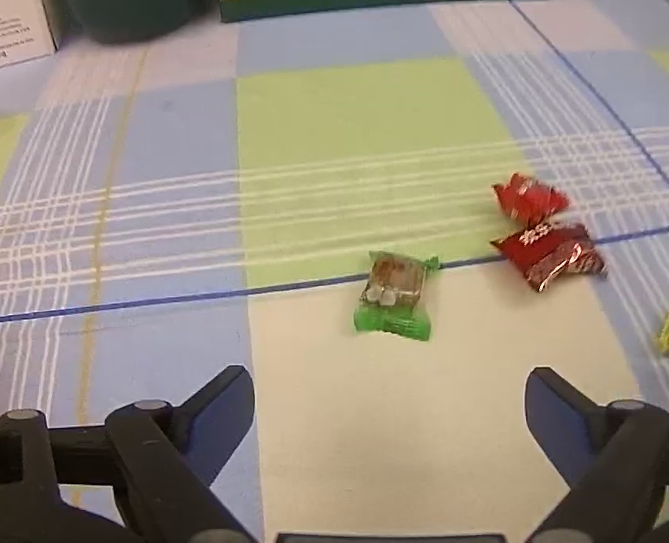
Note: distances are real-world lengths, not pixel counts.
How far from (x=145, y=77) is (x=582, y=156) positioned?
11.28 inches

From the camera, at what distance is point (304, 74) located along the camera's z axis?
0.359 m

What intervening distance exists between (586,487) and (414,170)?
0.237 m

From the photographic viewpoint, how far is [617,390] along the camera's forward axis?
0.206 meters

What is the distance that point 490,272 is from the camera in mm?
248

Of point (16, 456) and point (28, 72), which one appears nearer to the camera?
point (16, 456)

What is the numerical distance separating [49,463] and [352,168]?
9.40 inches

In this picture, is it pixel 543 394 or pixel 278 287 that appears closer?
pixel 543 394

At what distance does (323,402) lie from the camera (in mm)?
214

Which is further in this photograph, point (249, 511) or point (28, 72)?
point (28, 72)

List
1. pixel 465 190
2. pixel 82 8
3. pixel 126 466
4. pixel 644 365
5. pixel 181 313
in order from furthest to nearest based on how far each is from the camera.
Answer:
pixel 82 8, pixel 465 190, pixel 181 313, pixel 644 365, pixel 126 466

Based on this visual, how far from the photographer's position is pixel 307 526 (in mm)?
184

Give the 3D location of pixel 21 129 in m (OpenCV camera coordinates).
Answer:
(-0.211, -0.091, 0.345)

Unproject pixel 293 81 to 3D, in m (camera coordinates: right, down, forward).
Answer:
(-0.027, -0.119, 0.356)

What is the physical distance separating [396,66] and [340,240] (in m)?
0.156

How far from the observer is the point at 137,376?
22.4cm

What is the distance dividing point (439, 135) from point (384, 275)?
113 millimetres

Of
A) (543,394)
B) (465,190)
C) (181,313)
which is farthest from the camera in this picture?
(465,190)

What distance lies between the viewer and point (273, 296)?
24.7 cm

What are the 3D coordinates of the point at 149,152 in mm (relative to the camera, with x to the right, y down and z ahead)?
(-105, -65, 315)

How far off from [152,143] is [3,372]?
15.7 centimetres

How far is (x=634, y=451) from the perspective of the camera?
79 mm

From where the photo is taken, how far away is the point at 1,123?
0.352 meters
